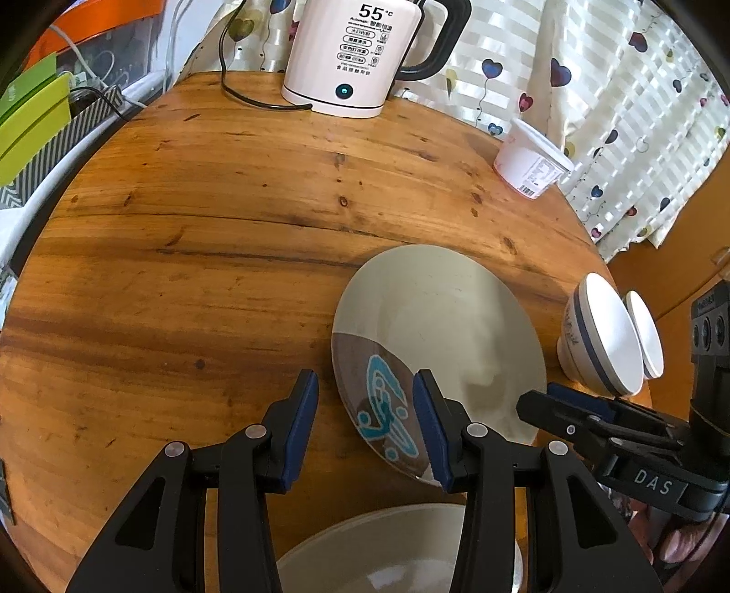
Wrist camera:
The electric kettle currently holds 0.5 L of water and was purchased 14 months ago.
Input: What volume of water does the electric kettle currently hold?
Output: The electric kettle currently holds 0.5 L of water.
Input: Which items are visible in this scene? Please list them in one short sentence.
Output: The scene shows a wooden table, two plates, two bowls, a plastic tub, an electric kettle, a patterned curtain and a black gripper.
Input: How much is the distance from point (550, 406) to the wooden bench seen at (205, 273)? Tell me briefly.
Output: I get 0.209 meters.
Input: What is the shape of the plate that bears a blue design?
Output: Round
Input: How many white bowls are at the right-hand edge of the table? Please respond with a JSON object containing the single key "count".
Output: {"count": 2}
